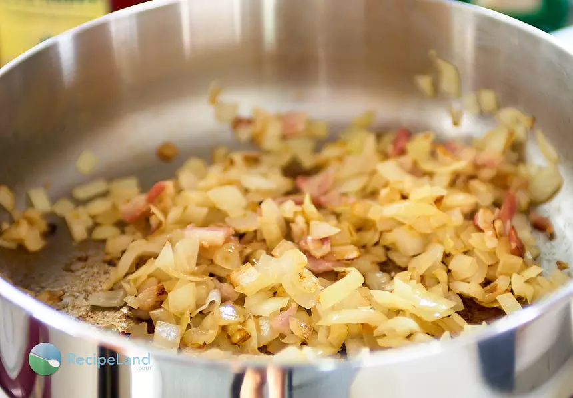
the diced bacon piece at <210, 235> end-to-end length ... 2 centimetres.
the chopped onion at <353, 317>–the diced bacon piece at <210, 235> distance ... 8 centimetres.
